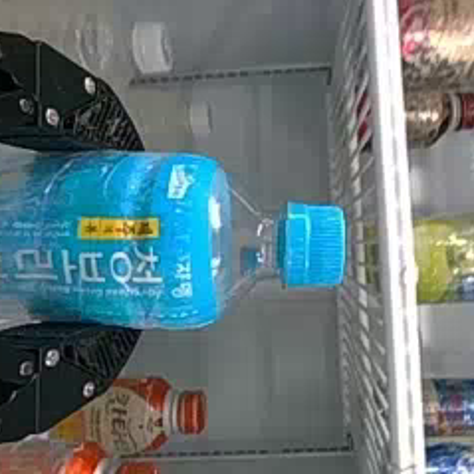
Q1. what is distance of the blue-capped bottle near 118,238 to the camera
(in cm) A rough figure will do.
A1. The camera is 14 cm from the blue-capped bottle near 118,238.

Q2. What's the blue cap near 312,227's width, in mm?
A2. 24 mm wide.

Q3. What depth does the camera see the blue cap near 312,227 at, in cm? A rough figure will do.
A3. It's about 16 cm away.

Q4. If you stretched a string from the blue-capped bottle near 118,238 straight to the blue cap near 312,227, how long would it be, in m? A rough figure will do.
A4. It's about 0.07 m.

